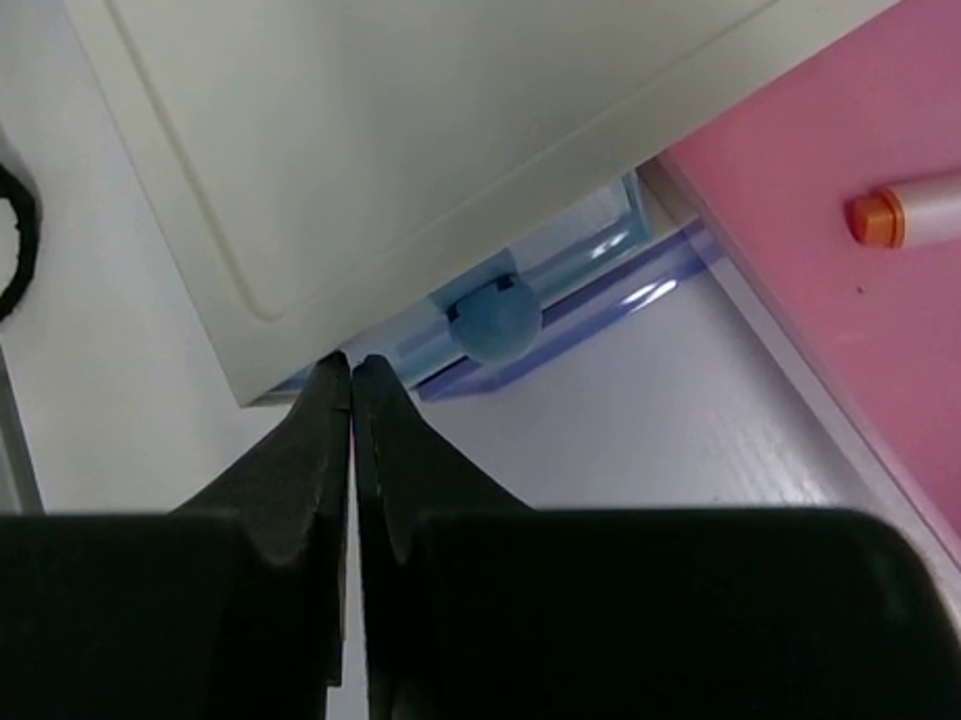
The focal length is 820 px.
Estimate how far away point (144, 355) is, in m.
0.34
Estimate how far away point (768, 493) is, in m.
0.25
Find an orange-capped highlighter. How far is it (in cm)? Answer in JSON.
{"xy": [957, 205], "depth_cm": 23.2}
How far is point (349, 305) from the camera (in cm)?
13.4
